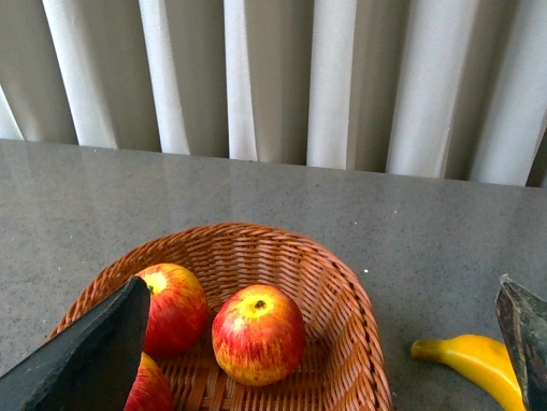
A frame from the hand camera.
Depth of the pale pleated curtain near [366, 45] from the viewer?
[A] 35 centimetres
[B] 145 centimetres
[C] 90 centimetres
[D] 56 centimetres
D
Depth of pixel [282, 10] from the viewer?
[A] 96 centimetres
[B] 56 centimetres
B
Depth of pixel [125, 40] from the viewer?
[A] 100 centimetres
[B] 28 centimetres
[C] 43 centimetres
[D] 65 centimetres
D
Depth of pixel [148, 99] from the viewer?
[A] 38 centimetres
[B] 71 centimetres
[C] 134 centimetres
B
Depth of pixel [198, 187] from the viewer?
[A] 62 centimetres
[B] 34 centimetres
A
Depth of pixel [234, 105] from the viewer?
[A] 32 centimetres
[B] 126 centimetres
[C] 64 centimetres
C
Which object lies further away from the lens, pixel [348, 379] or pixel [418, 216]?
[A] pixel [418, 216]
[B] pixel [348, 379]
A
